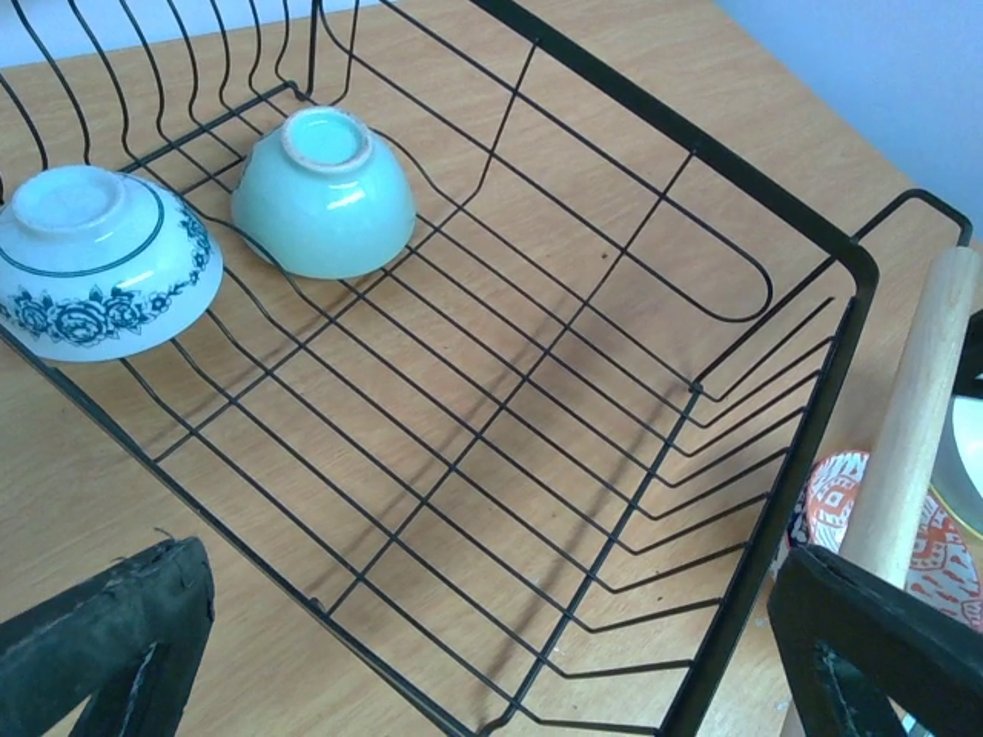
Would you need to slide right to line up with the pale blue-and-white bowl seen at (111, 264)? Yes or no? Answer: no
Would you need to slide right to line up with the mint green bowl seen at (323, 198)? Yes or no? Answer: no
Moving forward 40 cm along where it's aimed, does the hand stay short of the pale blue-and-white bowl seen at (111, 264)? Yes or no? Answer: no
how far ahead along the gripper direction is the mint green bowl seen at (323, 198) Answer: Roughly 28.9 cm ahead of the tips.
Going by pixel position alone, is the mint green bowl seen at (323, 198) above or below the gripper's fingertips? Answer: In the photo, the mint green bowl seen at (323, 198) is above the gripper's fingertips.
